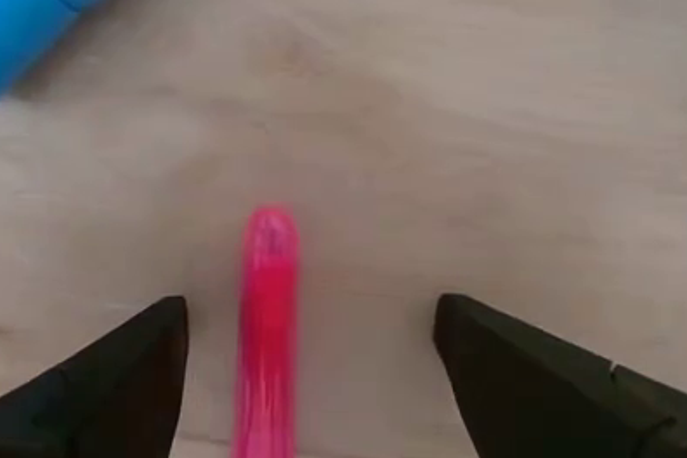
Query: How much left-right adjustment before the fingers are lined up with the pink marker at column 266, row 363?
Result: Roughly 1.1 cm left.
